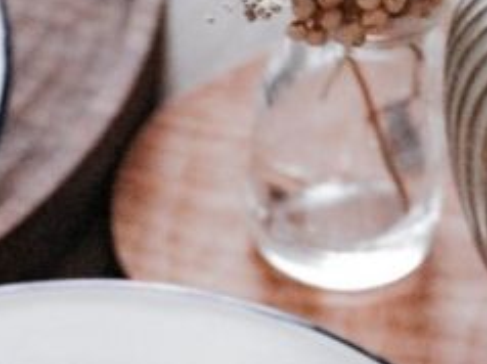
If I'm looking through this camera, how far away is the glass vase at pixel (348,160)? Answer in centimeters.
92.7 cm

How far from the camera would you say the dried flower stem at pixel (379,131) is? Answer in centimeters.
89.8 cm

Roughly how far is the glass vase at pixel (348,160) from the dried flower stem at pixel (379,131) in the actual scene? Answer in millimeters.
31 mm

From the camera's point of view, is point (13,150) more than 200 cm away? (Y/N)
N

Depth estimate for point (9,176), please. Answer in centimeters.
91.7 cm

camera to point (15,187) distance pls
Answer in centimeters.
91.2 cm

